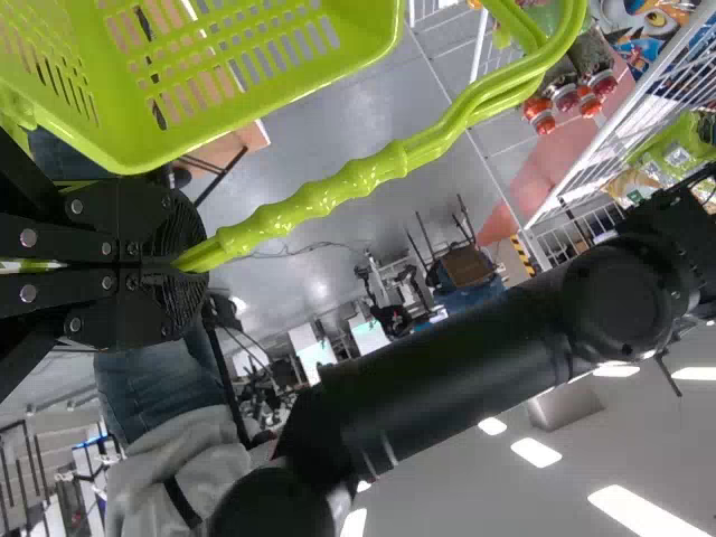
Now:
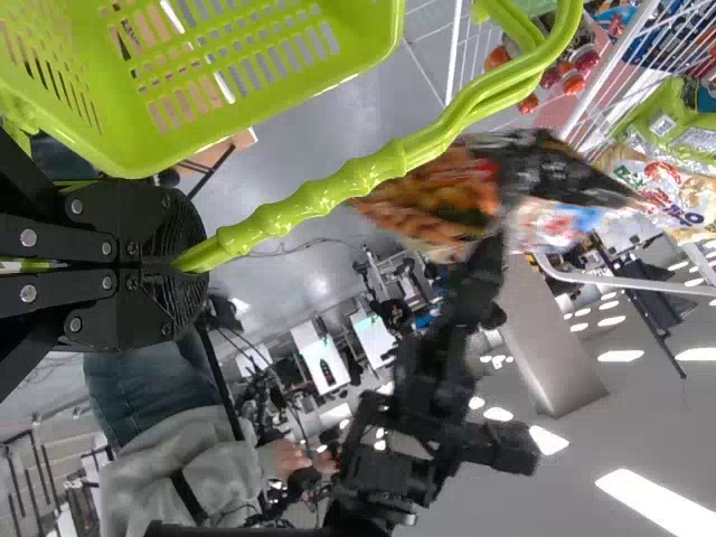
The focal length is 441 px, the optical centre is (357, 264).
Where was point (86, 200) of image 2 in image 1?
on the gripper
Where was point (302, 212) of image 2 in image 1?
moved
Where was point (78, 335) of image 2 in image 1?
on the gripper
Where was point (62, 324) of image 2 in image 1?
on the gripper
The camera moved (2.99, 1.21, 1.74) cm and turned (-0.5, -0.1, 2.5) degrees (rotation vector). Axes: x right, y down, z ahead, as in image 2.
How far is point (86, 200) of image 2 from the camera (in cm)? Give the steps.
Match in image 1: it moves with the camera, so can't triangulate
Estimated depth ~ 13.1 cm
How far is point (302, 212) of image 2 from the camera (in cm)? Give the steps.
Match in image 1: it moved, so can't triangulate
Estimated depth ~ 18.1 cm
